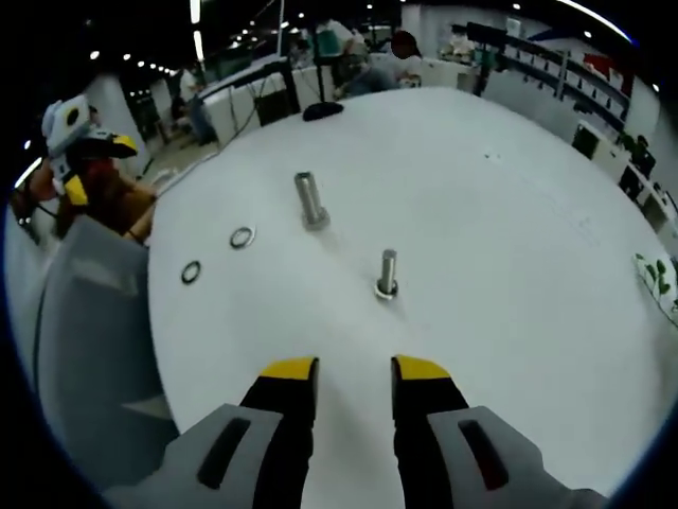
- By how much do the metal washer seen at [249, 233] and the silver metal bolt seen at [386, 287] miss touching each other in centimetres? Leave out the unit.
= 15.6
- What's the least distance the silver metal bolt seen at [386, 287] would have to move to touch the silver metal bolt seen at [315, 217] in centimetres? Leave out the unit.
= 9.5
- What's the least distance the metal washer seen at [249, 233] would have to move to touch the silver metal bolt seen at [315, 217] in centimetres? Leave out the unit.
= 6.0
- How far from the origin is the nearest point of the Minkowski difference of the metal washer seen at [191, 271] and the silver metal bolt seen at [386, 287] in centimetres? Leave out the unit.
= 20.8
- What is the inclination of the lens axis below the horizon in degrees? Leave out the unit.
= 52
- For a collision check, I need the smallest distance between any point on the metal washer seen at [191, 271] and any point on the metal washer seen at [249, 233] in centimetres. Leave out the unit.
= 4.8
